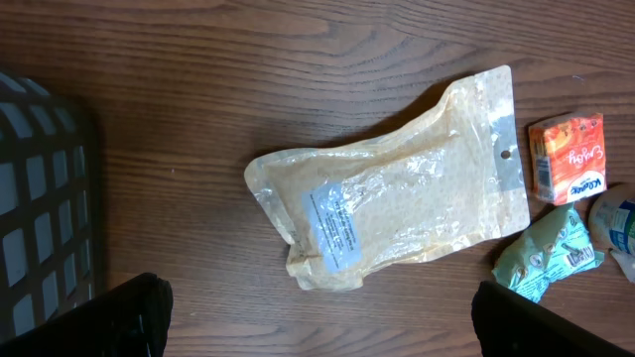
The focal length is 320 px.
- Left or right of the claw is the small teal foil-wrapped packet at 552,253?
- right
- Left or right of the claw is the grey plastic lattice basket at 52,259?
- left
- From the tips of the fingers, how far forward along the approach axis is the small teal foil-wrapped packet at 552,253 (centimetres)?
- 16.2 cm
- would 5 cm of forward travel leave the gripper short of the grey plastic lattice basket at 52,259
- yes
